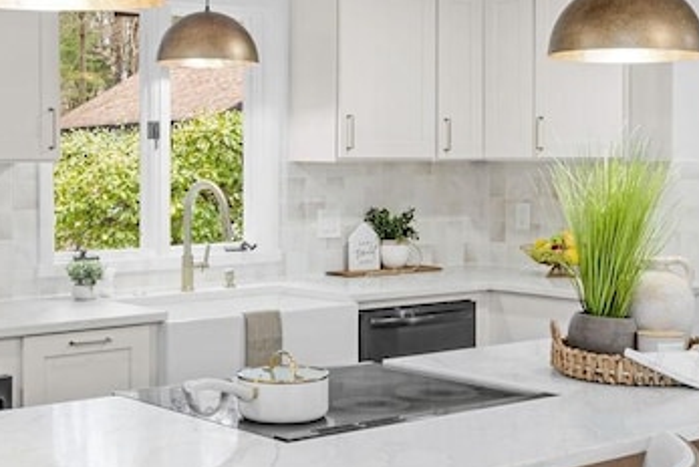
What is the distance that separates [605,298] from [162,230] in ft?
8.26

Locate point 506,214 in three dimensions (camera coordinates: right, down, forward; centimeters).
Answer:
(78, -10, 632)

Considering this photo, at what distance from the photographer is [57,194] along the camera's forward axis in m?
5.04

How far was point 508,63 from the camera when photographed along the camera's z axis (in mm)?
5823

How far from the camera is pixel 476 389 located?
10.1 ft

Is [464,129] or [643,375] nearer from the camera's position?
[643,375]

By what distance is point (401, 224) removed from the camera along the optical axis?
600cm

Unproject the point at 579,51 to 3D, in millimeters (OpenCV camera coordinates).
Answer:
(561, -446, 3118)

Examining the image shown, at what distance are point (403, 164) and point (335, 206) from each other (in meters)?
0.46

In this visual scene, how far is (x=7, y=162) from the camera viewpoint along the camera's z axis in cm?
445

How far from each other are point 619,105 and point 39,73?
2.43 m

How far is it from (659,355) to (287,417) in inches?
42.1

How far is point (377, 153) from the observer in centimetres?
557

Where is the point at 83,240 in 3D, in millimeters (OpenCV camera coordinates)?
(-1079, 29, 5132)

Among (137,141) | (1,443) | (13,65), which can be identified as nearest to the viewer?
(1,443)

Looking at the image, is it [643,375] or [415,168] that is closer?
[643,375]

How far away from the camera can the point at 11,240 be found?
4816 mm

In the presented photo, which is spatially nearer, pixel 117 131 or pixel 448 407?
pixel 448 407

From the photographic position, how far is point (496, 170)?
20.9 feet

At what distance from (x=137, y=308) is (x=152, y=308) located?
9.6 inches

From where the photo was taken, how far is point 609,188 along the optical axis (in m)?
3.22

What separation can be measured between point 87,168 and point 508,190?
2.19 m

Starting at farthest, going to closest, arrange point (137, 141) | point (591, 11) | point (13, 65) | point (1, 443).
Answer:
1. point (137, 141)
2. point (13, 65)
3. point (591, 11)
4. point (1, 443)
